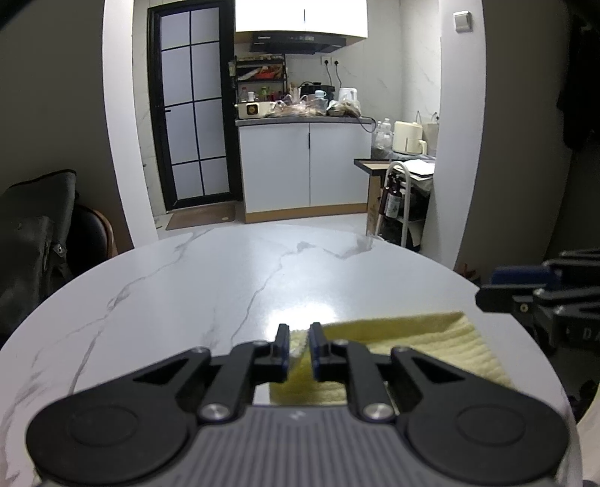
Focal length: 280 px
**Question:** What is the depth value of the point at column 476, row 281? Reply in plain English.
**Answer:** 1.06 metres or so.

**Question:** What is the depth value of the point at column 459, row 80? Reply in plain English.
**Answer:** 0.74 metres or so.

**Question:** What is the depth value of the point at column 192, row 62? Reply in plain English.
**Answer:** 1.71 metres or so.

**Question:** What is the depth value of the point at column 498, row 340? Reply in plain English.
**Answer:** 0.20 metres or so.

**Question:** What is the depth value of the point at column 260, row 105? Reply in plain English.
**Answer:** 1.66 metres or so.

**Question:** What is the depth value of the point at column 368, row 54? Reply in plain English.
**Answer:** 1.91 metres or so.

**Question:** How far is the point at column 379, row 138 from me, looking through this camera? Reply in plain English.
**Answer:** 2.01 metres or so.

**Question:** What's the spatial distance between the point at column 192, row 62 and the point at column 476, row 281? Reply in plain English.
**Answer:** Roughly 2.50 metres.

